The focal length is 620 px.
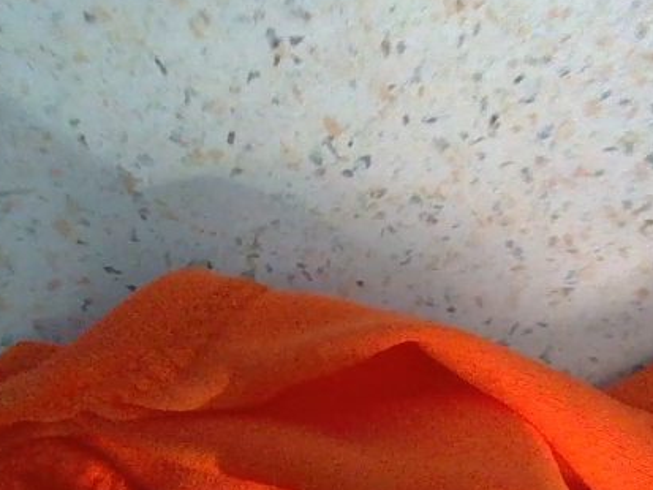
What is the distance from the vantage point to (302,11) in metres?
0.121

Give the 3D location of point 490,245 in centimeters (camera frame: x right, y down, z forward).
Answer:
(3.7, 0.0, 13.5)

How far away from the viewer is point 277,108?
121 mm

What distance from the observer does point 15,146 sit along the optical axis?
110 mm

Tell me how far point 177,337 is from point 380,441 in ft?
0.116

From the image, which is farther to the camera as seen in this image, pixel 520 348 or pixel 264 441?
pixel 520 348

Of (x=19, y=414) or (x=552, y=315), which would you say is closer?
(x=19, y=414)

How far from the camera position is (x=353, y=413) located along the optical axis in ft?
0.306

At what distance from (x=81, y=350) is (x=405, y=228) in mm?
68

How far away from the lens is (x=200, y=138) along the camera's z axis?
118 mm

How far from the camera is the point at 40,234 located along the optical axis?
112 mm

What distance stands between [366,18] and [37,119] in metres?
0.064

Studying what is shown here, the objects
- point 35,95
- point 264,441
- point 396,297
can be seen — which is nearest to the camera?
point 264,441

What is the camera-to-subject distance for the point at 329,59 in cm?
12.3

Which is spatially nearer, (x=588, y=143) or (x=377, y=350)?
(x=377, y=350)

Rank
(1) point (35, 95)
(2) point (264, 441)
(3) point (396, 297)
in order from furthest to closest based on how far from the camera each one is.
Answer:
(3) point (396, 297), (1) point (35, 95), (2) point (264, 441)

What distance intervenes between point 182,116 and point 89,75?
0.056ft

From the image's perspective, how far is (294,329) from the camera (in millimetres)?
99

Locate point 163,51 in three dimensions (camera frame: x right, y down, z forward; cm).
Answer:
(-2.9, -3.5, 11.5)

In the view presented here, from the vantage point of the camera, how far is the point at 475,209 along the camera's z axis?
0.134 meters

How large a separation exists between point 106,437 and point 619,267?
4.69 inches

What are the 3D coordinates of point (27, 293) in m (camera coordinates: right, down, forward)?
(-0.053, 0.009, 0.112)
